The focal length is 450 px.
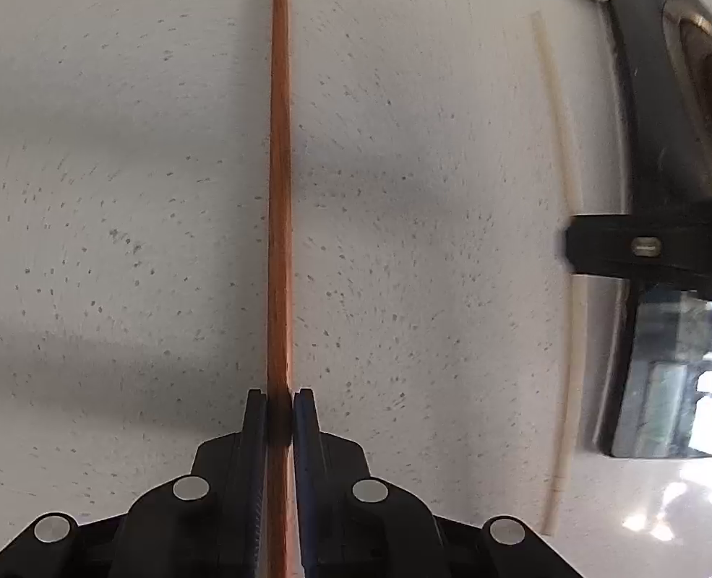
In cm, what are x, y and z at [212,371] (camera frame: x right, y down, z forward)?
(-4.4, 2.6, 12.9)

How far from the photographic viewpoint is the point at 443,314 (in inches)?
6.05

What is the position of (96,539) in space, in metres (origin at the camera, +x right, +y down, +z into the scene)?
(-0.045, 0.046, 0.061)

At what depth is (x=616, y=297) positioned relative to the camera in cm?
18.1

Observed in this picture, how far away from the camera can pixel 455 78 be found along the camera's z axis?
161 millimetres

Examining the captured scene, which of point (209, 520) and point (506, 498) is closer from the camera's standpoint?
point (209, 520)

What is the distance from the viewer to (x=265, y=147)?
0.450 feet

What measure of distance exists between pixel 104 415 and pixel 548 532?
0.19 metres

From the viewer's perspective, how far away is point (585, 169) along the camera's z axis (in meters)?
0.18

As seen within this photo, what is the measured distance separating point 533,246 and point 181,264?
5.15 inches

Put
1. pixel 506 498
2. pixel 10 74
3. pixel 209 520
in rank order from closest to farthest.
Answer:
pixel 209 520
pixel 10 74
pixel 506 498

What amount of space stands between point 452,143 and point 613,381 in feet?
0.42

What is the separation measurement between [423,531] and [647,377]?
0.583ft

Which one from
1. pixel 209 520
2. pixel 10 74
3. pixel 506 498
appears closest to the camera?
pixel 209 520

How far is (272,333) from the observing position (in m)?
0.13

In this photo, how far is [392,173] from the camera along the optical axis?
150mm

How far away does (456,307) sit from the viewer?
15.5 cm

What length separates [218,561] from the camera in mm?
60

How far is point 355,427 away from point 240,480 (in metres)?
0.07

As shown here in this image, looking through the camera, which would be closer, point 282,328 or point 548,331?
point 282,328

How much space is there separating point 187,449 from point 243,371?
0.102ft

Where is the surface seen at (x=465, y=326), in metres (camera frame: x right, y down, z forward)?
(0.040, 0.013, 0.156)

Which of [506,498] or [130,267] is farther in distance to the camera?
[506,498]
